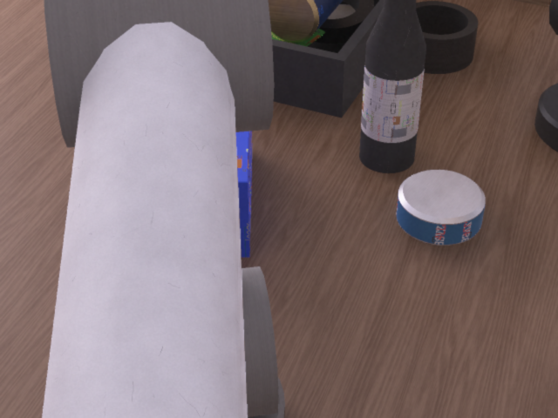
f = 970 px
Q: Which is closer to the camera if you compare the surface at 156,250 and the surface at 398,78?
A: That's the surface at 156,250.
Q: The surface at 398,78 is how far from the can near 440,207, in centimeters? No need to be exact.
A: Best guess: 14 centimeters.
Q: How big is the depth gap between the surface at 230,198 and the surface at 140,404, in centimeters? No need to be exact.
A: The surface at 230,198 is farther by 10 centimeters.
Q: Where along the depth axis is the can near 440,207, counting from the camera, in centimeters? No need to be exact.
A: 94 centimeters, roughly.
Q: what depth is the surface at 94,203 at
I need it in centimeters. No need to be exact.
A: It's about 44 centimeters away.
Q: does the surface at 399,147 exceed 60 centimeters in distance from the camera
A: Yes.
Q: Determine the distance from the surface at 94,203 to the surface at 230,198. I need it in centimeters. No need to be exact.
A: 7 centimeters
